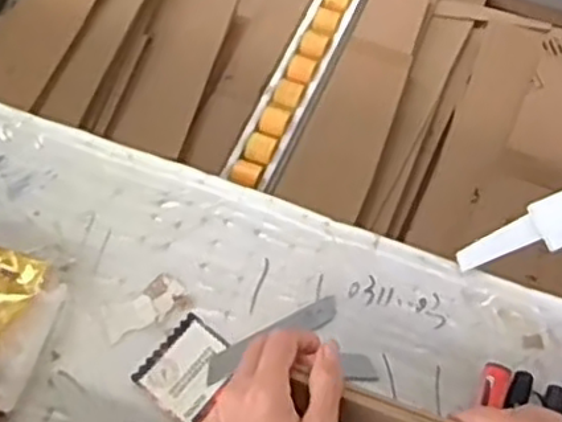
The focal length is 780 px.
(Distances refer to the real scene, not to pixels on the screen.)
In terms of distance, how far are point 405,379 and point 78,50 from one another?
0.905 m

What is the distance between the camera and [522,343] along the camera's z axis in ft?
1.844

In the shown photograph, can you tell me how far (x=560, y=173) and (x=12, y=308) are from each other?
2.956 feet

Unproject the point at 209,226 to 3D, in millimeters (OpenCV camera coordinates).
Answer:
(-53, 10, 626)

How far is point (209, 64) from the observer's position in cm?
141.2

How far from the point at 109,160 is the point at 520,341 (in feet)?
1.168

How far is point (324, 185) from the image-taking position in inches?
49.97

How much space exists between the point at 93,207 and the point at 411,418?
310mm

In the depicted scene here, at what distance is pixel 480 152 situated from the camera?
1250mm

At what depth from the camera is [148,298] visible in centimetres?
61.0

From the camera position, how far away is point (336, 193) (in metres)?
1.263

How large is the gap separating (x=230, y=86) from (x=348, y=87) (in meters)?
0.221

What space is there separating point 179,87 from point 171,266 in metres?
0.797

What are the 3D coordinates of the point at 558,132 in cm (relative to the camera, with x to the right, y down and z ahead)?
(45.7, -12.8, 122.8)

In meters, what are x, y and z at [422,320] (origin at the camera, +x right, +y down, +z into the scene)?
(0.107, 0.080, 0.579)

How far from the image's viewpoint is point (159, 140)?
129.3cm

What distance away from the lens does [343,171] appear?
4.200 feet

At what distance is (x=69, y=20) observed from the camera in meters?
1.309
